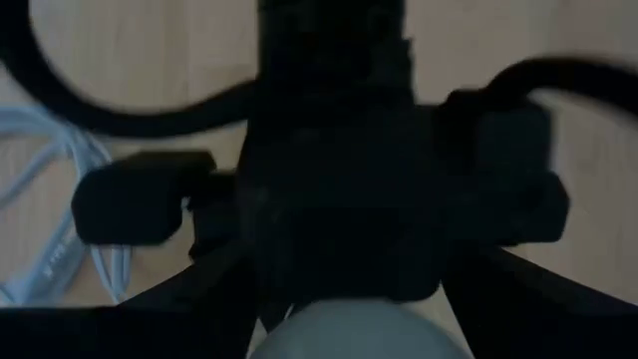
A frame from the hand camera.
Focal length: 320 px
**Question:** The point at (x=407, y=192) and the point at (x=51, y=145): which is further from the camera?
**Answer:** The point at (x=51, y=145).

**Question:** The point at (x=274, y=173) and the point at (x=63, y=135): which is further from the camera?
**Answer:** The point at (x=63, y=135).

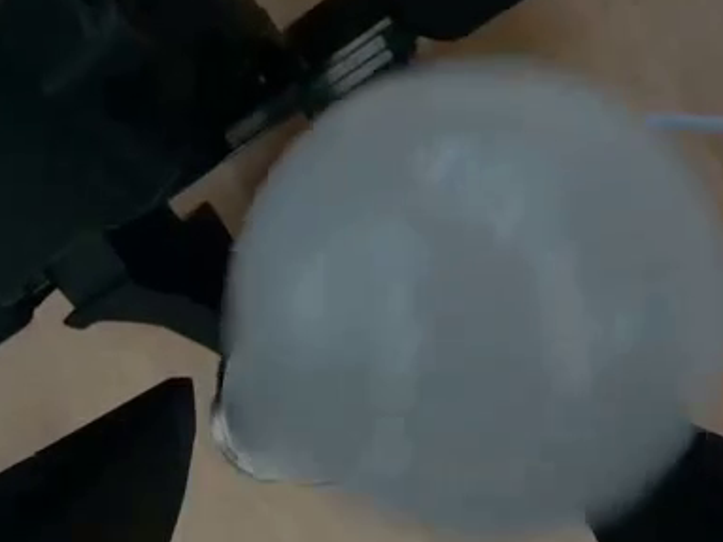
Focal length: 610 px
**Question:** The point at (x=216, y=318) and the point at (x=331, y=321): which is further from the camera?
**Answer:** The point at (x=216, y=318).

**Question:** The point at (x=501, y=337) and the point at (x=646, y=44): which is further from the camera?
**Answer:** The point at (x=646, y=44).

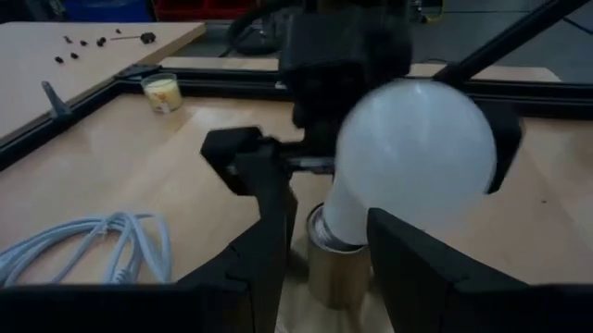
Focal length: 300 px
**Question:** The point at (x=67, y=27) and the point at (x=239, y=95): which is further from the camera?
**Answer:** The point at (x=67, y=27).

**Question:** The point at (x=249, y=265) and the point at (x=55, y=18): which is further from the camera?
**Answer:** The point at (x=55, y=18).

